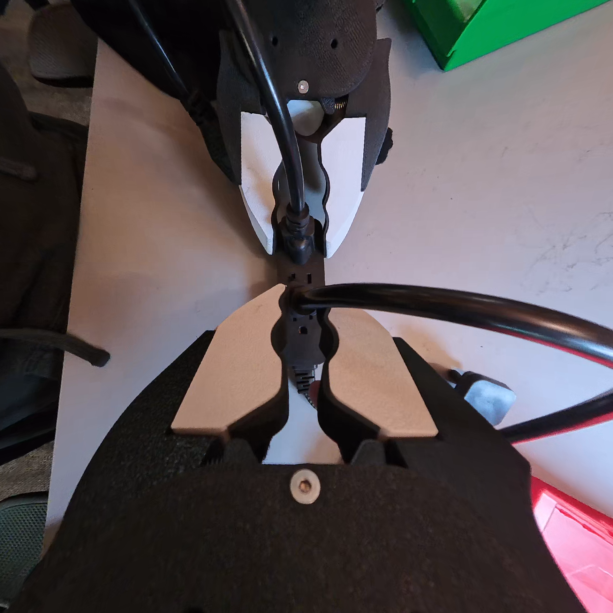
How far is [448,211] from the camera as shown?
0.243m

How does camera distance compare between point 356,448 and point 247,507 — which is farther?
point 356,448

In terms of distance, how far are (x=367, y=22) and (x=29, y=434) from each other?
40.4 centimetres

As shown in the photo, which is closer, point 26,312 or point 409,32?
point 26,312

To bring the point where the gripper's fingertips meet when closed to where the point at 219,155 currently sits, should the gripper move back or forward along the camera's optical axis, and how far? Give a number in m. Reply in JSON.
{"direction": "forward", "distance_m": 0.067}

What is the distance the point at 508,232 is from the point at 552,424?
203 mm

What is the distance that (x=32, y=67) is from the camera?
0.295 meters

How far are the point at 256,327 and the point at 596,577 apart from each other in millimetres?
363

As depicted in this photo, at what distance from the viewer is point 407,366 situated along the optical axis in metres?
0.081

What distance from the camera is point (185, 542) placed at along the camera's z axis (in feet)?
0.140

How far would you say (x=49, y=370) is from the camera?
0.718ft

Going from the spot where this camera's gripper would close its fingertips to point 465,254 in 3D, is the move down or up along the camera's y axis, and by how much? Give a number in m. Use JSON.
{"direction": "up", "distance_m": 0.040}

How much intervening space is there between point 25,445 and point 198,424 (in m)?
0.454

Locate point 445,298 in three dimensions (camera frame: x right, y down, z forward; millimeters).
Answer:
(35, -2, 65)

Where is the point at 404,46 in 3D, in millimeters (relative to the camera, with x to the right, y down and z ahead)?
(98, -259, 257)

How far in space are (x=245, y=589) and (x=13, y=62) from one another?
71.11 inches

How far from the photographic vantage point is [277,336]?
97 millimetres

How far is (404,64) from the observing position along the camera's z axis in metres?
0.255

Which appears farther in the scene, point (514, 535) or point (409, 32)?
point (409, 32)

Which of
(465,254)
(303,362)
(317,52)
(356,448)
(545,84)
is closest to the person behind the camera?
(356,448)

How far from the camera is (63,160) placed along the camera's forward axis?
220 mm

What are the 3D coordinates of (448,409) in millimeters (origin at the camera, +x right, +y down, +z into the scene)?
(38, 27, 68)

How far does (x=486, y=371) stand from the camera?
0.756ft

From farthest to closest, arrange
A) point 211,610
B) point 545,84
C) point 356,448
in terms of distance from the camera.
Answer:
point 545,84 → point 356,448 → point 211,610

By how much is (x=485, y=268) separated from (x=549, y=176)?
0.117m

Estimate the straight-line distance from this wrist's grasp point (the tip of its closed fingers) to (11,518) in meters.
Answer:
0.367

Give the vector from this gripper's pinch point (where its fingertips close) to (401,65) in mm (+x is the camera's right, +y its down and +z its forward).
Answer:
(95, -230, 111)
